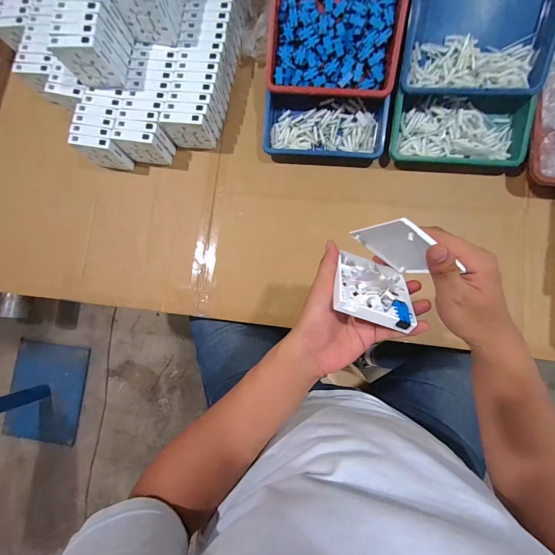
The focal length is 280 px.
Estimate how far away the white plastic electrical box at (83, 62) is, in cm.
51.1
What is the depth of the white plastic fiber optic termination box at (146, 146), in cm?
57.9
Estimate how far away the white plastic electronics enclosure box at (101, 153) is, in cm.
58.5
